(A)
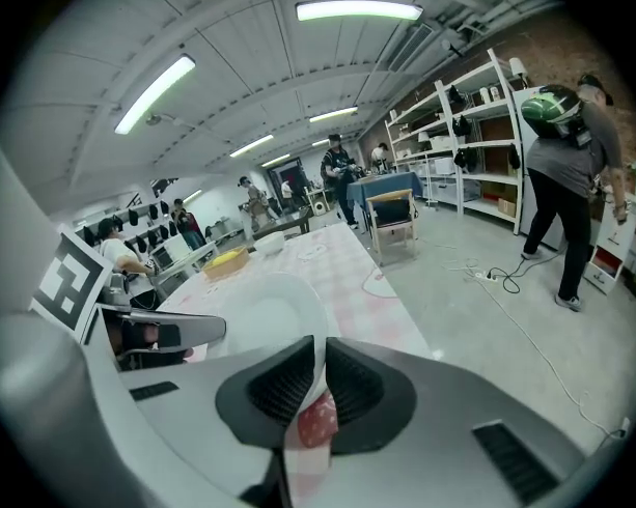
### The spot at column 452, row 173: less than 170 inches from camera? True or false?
True.

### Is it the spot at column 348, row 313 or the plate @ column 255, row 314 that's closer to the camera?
The plate @ column 255, row 314.

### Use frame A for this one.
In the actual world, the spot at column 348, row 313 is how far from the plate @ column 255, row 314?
4.3 inches.

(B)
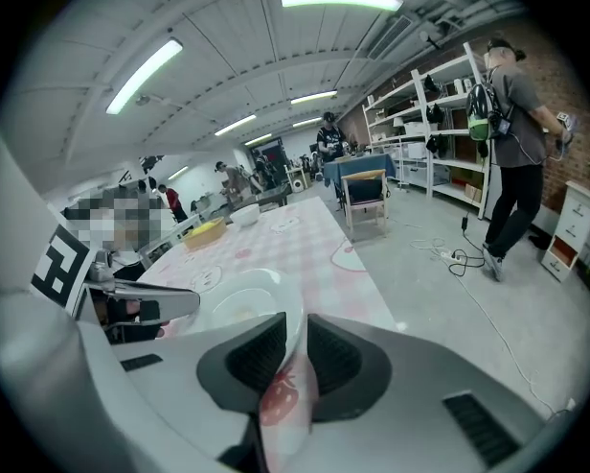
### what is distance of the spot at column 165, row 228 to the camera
55.7 inches.

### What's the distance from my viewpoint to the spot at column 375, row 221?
68.2 inches.

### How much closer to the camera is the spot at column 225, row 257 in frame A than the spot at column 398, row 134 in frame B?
69.8 inches.

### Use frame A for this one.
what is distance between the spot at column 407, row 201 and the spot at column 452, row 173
62.5 inches.

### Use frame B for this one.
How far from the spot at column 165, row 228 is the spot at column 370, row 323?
82.9 inches.

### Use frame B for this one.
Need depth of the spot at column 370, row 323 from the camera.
4.1 inches.

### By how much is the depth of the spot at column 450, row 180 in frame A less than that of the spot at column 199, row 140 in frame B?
66.6 inches.

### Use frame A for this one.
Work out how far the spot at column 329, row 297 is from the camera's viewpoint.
8.8 inches.

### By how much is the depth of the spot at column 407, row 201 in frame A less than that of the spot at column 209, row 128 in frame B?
79.2 inches.

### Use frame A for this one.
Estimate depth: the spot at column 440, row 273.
45.4 inches.

